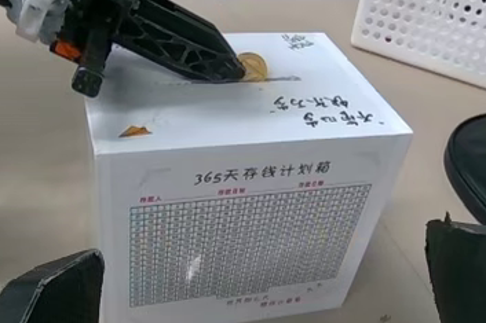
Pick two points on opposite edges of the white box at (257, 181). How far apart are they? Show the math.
Physical span ≈ 16.0 cm
Edges: (97, 193), (396, 172)
Span in the image = sqrt((396 - 97)^2 + (193 - 172)^2) = 300 px
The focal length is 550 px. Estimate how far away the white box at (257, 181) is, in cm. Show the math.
Depth = focal length * physical span / span in the image = 550 * 16.0 / 300 = 29.3 cm
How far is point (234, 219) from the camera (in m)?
0.29
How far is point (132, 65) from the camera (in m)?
0.30
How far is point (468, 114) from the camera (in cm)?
56.7
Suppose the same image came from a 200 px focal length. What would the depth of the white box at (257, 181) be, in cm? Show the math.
Depth = focal length * physical span / span in the image = 200 * 16.0 / 300 = 10.7 cm
